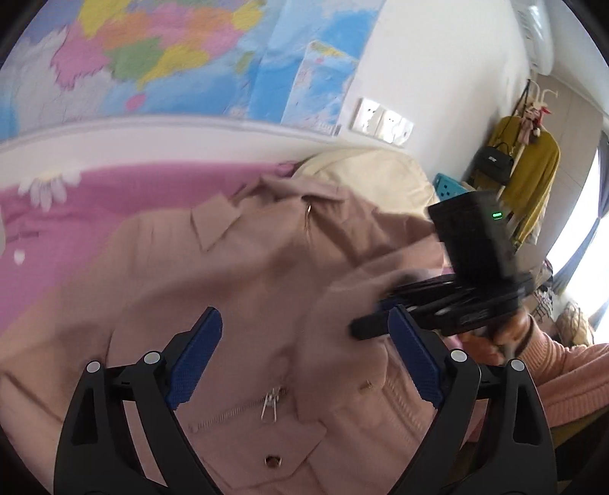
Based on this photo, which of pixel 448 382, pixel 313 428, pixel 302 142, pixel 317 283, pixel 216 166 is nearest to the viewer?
pixel 448 382

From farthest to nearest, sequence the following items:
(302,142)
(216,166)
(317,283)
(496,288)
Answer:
(302,142), (216,166), (317,283), (496,288)

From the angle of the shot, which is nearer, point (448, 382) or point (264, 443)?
point (448, 382)

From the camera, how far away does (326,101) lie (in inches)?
16.36

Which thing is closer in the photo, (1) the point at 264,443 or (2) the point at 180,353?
(2) the point at 180,353

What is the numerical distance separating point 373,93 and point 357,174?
222 mm

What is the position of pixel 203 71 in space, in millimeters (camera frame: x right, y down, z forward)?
(-158, -272, 264)

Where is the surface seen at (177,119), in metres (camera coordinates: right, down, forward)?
(-0.205, -0.205, 0.299)

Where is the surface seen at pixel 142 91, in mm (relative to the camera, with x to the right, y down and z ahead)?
(-245, -234, 232)

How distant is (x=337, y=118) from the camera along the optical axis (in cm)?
45.8

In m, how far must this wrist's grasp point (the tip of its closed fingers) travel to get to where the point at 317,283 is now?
0.173

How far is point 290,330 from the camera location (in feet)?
0.774

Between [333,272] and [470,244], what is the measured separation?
0.201 m

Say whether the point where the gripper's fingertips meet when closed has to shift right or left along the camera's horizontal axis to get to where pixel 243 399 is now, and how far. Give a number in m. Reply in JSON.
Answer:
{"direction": "left", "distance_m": 0.054}

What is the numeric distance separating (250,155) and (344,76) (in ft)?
0.849

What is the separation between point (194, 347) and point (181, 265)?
0.598ft

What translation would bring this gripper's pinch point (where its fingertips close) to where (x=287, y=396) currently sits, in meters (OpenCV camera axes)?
(-0.016, 0.104, 0.053)

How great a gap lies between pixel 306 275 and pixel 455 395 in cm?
26.1

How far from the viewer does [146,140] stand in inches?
11.40

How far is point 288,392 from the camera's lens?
0.188 m

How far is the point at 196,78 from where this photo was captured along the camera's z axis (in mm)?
268

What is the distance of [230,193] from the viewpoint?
0.425 m

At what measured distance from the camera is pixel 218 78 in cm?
28.7

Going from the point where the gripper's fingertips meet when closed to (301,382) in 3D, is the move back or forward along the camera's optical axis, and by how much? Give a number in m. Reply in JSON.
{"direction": "forward", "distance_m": 0.054}

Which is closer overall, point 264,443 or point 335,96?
point 264,443

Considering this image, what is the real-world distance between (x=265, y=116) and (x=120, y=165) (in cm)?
27.3

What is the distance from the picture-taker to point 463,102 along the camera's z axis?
24.52 inches
